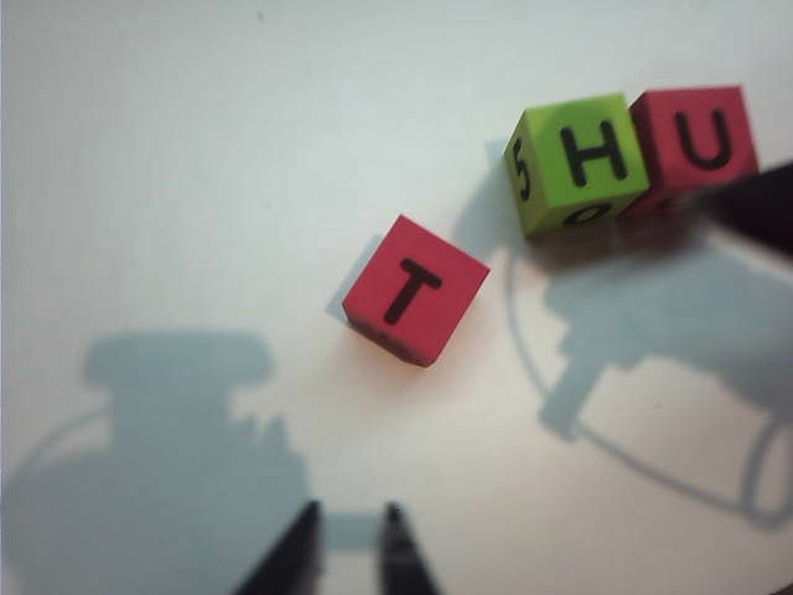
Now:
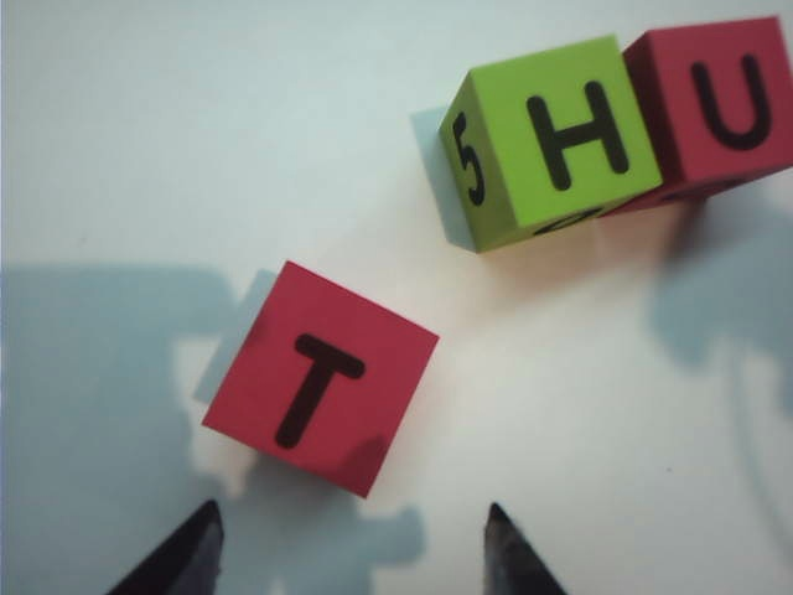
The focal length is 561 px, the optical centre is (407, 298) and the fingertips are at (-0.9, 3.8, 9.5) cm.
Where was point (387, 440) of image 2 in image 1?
[451, 327]
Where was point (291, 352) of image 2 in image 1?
[397, 268]
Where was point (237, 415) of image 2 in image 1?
[361, 302]
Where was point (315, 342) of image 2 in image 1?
[412, 264]
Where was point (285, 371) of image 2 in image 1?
[393, 279]
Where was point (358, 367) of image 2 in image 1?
[438, 282]
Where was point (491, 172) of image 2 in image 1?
[534, 174]
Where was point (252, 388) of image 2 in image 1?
[372, 287]
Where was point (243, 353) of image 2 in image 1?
[369, 266]
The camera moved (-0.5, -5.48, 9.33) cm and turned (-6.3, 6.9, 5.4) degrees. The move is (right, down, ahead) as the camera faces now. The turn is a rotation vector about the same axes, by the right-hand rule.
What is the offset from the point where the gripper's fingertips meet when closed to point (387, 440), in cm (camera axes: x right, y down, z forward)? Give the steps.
In image 1: (451, 327)
Lens distortion: small
Corrected for the turn = (451, 327) rotated by (6.3, -6.9, -5.4) degrees = (383, 264)
Parallax in y = 264 - 440 = -176 px
Pixels from centre = 264 - 298 = -34 px
Depth = (focal length × move down - pixels from centre × move ahead) / parallax = (561 × (-5.48) - (-34) × 9.33) / (-176) = (-3074.28 - (-317.22)) / (-176) = -2757.06 / (-176) = 15.7 cm
Right of the camera = (x - centre x) × depth / focal length = (387 - 407) × 15.7 / 561 = -0.6 cm
Down from the camera = (y - centre y) × depth / focal length = (440 - 298) × 15.7 / 561 = 4.0 cm
From the fingertips = (right, down, depth) - fingertips = (-0.6, 4.0, 15.7) - (-0.9, 3.8, 9.5) = (0.3, 0.2, 6.2) cm
Would closing now pinch that exact spot? no
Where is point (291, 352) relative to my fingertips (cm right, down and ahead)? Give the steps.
In image 1: (397, 268)
Lens distortion: small
Corrected for the turn = (397, 268) rotated by (6.3, -6.9, -5.4) degrees = (323, 209)
Parallax in y = 209 - 352 = -143 px
Pixels from centre = 209 - 298 = -89 px
Depth = (focal length × move down - pixels from centre × move ahead) / parallax = (561 × (-5.48) - (-89) × 9.33) / (-143) = (-3074.28 - (-830.37)) / (-143) = -2243.91 / (-143) = 15.7 cm
Right of the camera = (x - centre x) × depth / focal length = (291 - 407) × 15.7 / 561 = -3.2 cm
Down from the camera = (y - centre y) × depth / focal length = (352 - 298) × 15.7 / 561 = 1.5 cm
From the fingertips = (right, down, depth) - fingertips = (-3.2, 1.5, 15.7) - (-0.9, 3.8, 9.5) = (-2.3, -2.3, 6.2) cm
Would closing now pinch that exact spot? no
